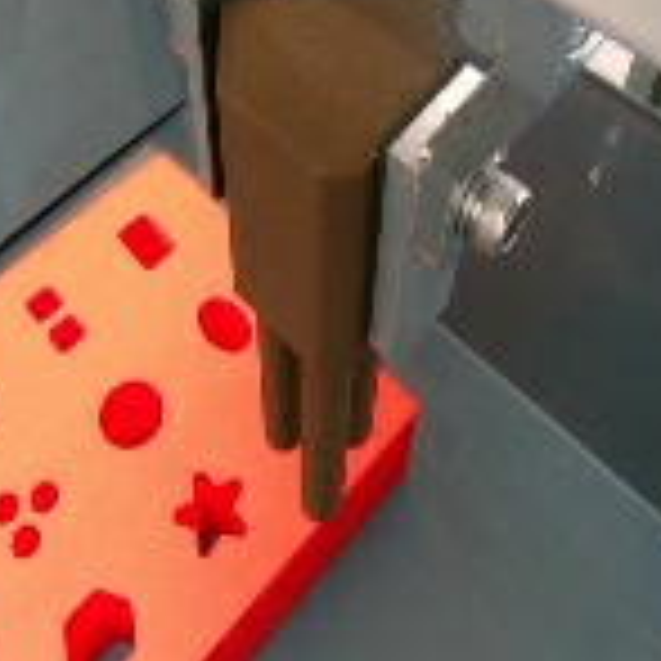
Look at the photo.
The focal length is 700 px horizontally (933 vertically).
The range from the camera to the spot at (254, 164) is 12.0 cm.
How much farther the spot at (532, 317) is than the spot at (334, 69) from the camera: 31.2 cm.
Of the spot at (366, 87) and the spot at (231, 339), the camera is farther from the spot at (231, 339).
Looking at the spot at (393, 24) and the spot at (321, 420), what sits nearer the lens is the spot at (393, 24).
